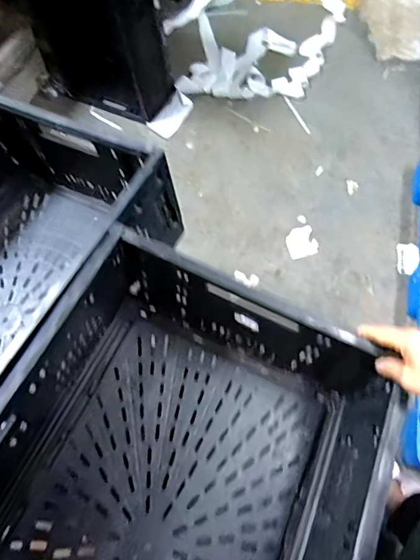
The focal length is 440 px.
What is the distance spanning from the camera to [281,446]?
2.194 ft

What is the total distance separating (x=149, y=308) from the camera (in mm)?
743

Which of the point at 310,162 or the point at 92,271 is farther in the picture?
the point at 310,162

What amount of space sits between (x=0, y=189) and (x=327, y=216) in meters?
1.05

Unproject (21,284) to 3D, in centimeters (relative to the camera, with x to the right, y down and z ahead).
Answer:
(-34.5, 0.4, 83.1)

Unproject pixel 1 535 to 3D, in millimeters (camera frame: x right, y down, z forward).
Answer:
(-258, 314, 604)

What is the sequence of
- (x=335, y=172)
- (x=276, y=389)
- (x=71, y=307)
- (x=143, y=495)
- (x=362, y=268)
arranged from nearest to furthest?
1. (x=71, y=307)
2. (x=143, y=495)
3. (x=276, y=389)
4. (x=362, y=268)
5. (x=335, y=172)

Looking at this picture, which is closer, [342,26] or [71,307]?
[71,307]

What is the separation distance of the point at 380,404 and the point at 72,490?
421 millimetres

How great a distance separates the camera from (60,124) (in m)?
0.71

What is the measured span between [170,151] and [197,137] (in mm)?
128

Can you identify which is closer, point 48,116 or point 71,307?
point 71,307

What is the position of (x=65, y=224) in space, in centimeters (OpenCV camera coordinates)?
(-28.7, -11.3, 88.5)

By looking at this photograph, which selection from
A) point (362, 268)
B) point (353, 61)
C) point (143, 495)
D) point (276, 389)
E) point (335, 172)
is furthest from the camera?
point (353, 61)

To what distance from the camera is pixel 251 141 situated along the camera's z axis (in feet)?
5.63

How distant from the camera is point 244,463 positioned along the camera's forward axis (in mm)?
663

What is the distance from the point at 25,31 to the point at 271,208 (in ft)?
3.94

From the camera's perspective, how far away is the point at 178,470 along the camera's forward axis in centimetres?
65.6

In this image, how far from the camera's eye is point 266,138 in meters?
1.72

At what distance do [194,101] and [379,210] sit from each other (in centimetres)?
89.9

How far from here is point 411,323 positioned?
1.34 m

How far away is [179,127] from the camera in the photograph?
68.84 inches

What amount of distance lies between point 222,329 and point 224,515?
0.806ft
